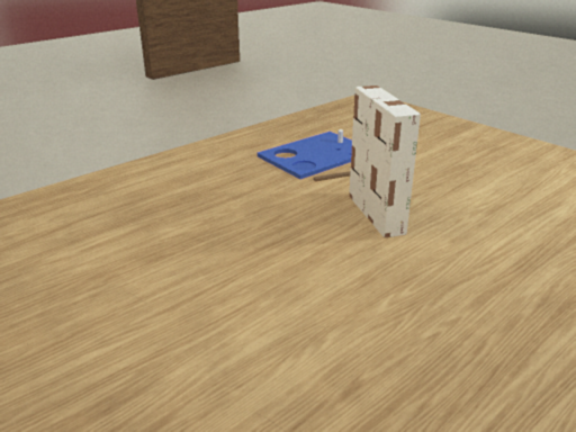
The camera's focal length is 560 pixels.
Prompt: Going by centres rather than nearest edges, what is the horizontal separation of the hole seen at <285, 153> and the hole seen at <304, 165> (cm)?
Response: 6 centimetres

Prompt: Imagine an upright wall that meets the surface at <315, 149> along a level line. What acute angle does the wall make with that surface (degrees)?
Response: 90 degrees

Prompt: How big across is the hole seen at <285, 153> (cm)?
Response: 4 centimetres

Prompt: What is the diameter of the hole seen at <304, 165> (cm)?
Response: 4 centimetres

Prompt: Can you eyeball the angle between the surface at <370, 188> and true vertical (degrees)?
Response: 0 degrees

